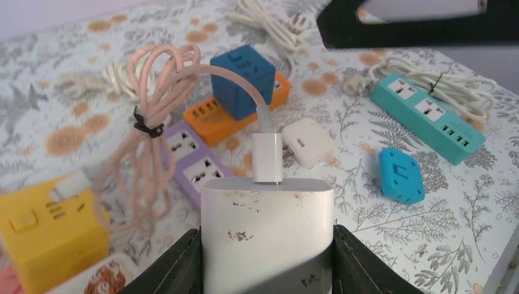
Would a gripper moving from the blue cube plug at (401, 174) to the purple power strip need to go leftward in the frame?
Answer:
Yes
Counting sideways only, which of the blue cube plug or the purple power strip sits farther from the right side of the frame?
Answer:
The purple power strip
